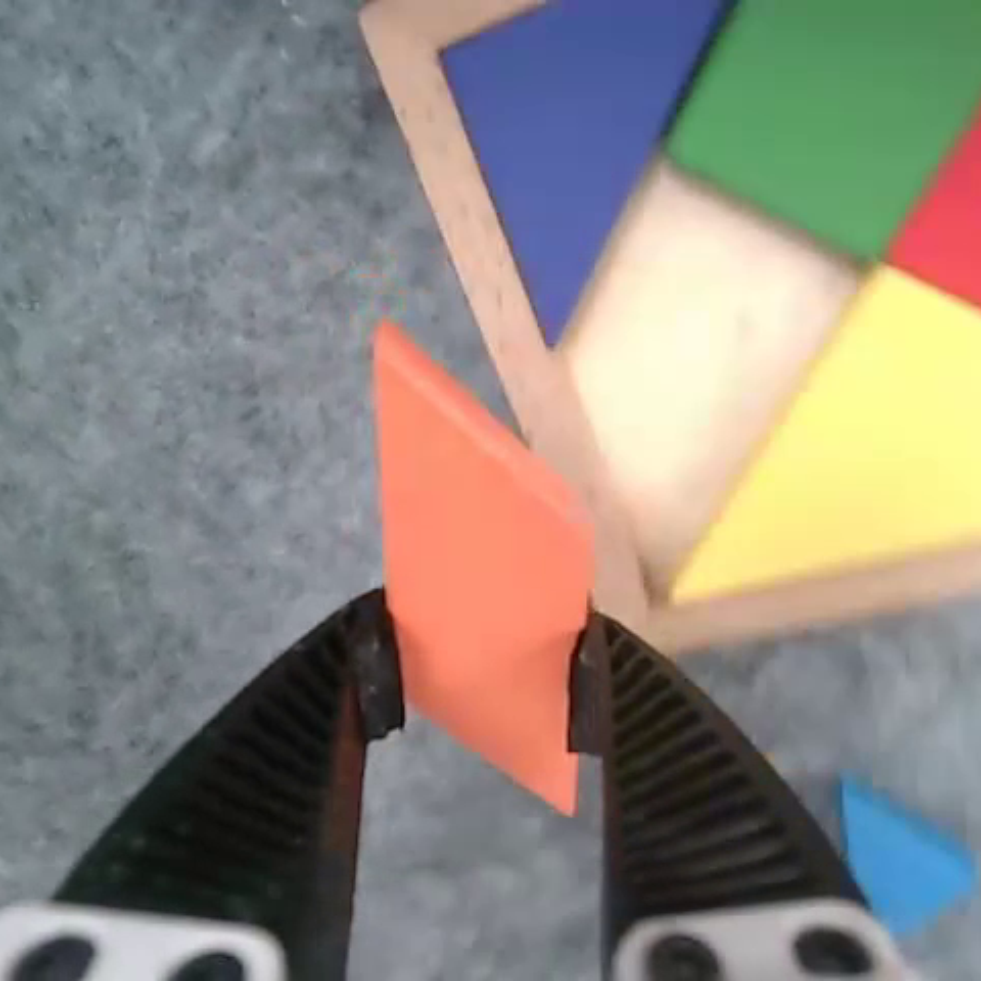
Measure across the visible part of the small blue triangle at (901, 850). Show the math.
True span ≈ 3.6 cm
Edge pixels: (847, 772), (943, 910)
Span in the image = √((943 - 847)² + (910 - 772)²) = 168 px
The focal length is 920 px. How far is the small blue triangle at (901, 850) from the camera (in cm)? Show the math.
Depth = focal length · true span / span in the image = 920 · 3.6 / 168 = 19.7 cm
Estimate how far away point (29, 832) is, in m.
0.249
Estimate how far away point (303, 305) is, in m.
0.170
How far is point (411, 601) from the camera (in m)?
0.133
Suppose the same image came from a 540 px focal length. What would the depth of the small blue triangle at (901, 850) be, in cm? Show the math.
Depth = focal length · true span / span in the image = 540 · 3.6 / 168 = 11.6 cm
